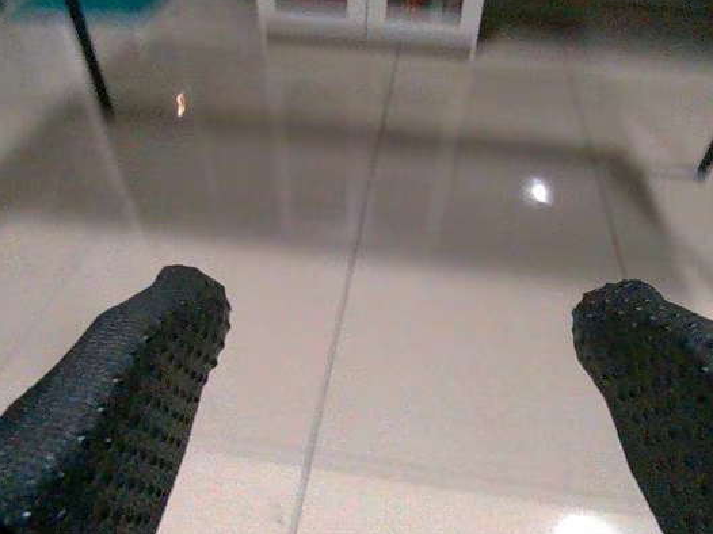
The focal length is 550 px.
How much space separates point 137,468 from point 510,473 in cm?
77.9

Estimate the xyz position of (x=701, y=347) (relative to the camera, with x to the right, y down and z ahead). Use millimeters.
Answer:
(45, 10, 70)

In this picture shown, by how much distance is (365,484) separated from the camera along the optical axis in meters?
0.76

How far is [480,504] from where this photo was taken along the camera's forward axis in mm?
733

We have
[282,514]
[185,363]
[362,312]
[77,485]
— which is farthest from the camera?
[362,312]

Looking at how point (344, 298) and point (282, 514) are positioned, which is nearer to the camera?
point (282, 514)

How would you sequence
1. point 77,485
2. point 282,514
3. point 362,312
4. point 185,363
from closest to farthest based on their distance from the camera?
point 77,485 < point 185,363 < point 282,514 < point 362,312

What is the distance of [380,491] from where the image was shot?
2.459 feet

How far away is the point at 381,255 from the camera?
41.65 inches

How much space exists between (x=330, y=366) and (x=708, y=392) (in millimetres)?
838

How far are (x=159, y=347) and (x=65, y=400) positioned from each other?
0.01m

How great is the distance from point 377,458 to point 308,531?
0.436 ft

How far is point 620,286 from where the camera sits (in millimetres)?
96

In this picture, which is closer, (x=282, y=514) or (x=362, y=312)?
(x=282, y=514)

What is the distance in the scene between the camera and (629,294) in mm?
88

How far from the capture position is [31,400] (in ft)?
0.20

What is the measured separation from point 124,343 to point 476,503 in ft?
2.48

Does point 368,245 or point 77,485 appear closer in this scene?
point 77,485

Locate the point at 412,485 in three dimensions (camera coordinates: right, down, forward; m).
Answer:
(0.077, 0.299, 0.753)

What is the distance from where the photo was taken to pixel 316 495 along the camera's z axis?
749mm

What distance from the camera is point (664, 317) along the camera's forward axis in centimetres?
7.8

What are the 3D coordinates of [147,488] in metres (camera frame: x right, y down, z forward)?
(-0.027, 0.029, 0.072)
